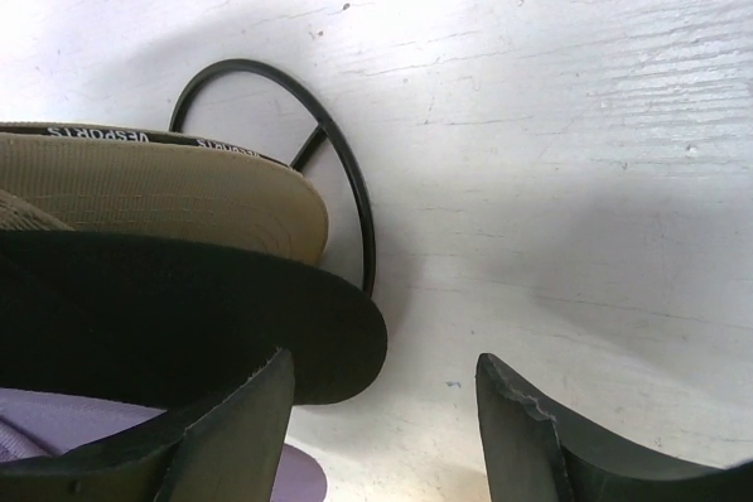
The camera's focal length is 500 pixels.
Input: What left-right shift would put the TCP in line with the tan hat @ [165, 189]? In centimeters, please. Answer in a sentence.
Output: It comes to 5.6 centimetres left.
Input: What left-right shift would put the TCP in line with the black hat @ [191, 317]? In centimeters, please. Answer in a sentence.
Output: It comes to 5.2 centimetres left.
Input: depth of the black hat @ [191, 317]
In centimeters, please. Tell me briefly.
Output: Estimated at 13.5 centimetres.
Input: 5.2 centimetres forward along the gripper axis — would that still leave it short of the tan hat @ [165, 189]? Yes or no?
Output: no
